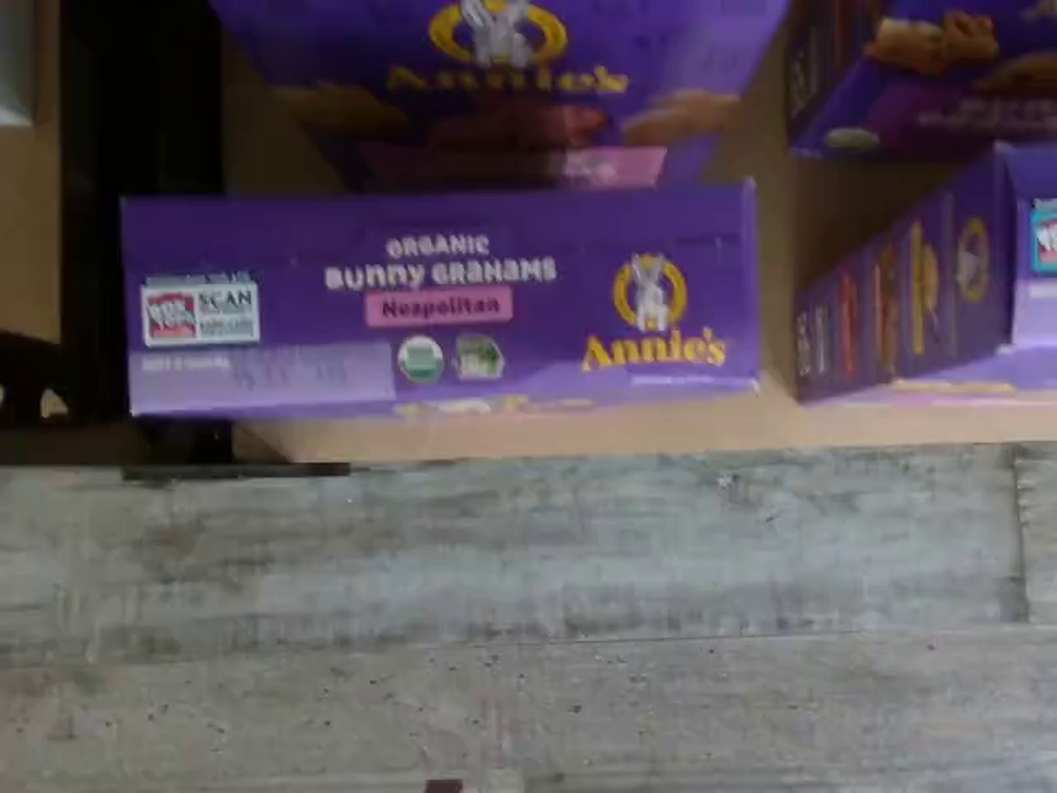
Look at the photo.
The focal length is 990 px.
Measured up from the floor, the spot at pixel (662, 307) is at 0.274 metres.
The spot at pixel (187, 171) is 0.111 metres above the floor.
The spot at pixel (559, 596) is 0.000 metres above the floor.
